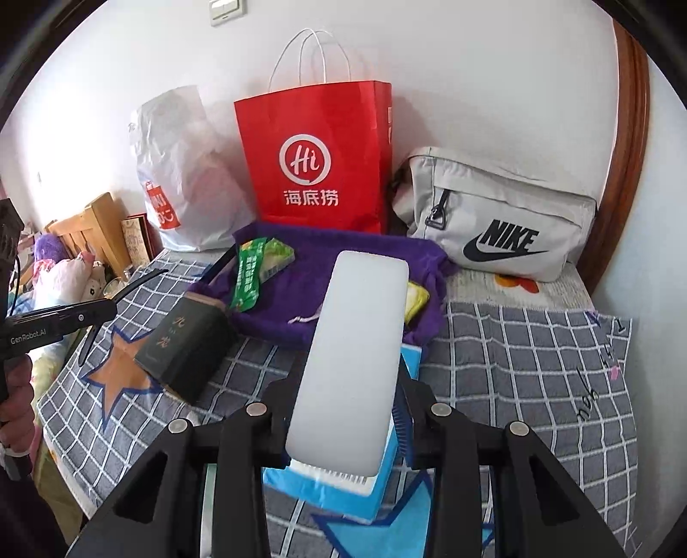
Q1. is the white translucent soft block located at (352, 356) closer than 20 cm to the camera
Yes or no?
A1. Yes.

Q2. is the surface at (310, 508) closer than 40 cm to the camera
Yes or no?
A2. Yes.

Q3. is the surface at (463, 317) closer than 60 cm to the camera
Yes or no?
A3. Yes.

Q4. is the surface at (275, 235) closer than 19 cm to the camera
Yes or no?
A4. No.

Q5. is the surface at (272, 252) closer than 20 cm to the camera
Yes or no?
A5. No.

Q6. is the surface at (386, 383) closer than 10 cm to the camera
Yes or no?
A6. Yes.

